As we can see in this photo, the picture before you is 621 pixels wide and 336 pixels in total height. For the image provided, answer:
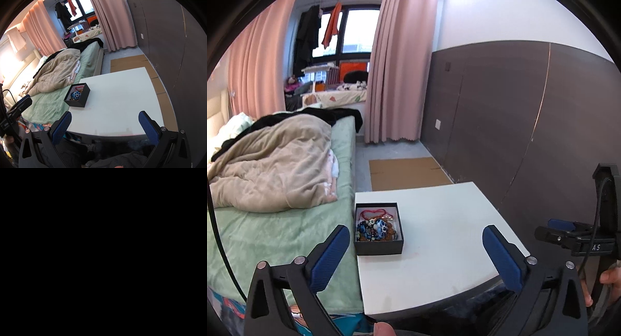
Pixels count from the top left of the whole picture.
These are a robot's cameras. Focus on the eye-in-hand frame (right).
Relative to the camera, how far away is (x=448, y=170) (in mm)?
1453

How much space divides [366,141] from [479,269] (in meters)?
1.72

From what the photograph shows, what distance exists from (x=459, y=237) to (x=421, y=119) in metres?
1.70

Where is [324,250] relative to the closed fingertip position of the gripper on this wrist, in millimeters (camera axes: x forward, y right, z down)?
(-56, -52, 6)

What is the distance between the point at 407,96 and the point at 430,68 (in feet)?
1.54

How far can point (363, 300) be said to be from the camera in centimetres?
23.4

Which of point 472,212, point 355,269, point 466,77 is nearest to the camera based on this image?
point 355,269

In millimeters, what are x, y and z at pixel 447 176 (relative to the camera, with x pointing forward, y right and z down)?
(1452, 298, -27)

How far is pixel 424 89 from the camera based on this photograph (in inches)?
64.19

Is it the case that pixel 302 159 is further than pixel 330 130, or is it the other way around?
pixel 330 130

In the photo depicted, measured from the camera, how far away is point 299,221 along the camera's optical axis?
35.3 cm

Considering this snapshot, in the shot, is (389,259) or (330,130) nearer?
(389,259)

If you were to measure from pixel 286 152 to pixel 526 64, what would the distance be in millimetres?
1211

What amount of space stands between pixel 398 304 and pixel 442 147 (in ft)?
4.71

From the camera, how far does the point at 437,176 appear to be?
1.44 metres

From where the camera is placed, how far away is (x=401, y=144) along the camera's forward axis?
194.4 cm

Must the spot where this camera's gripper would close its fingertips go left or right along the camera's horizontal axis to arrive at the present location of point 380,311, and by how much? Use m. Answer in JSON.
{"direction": "left", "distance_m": 0.066}

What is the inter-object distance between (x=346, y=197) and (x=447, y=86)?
1.34 meters

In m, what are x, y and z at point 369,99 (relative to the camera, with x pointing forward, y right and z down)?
(1.469, -0.479, -0.840)

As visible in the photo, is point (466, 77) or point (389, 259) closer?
point (389, 259)

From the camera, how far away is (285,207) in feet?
1.14

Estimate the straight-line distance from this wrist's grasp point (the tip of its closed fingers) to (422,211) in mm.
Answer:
339

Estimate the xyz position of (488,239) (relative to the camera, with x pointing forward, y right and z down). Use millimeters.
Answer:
(97, 51, 41)

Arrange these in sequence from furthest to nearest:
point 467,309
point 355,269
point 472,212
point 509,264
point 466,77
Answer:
point 466,77
point 467,309
point 472,212
point 355,269
point 509,264

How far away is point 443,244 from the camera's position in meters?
0.37

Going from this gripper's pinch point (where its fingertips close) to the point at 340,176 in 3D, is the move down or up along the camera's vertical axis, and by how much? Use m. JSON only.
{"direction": "up", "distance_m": 0.049}

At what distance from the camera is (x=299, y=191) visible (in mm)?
371
